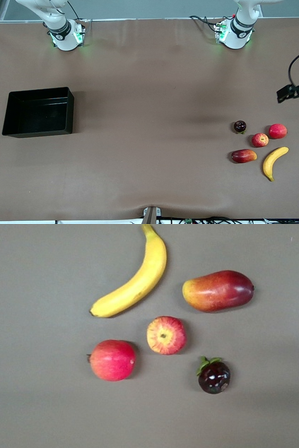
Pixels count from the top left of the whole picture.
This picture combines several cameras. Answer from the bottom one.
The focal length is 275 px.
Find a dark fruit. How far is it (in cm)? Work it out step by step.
Location: (214, 377)
Edge pixels: (198, 377), (230, 377)
Span in pixels = 230 - 198 = 32 px
Physical span ~ 5.7 cm
Depth = focal length * physical span / span in pixels = 275 * 5.7 / 32 = 49.0 cm
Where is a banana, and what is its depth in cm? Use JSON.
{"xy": [145, 278], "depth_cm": 47.3}
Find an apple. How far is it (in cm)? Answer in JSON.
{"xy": [165, 335], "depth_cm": 46.3}
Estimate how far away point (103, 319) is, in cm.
52.9
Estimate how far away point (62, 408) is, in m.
0.568
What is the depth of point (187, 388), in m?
0.544
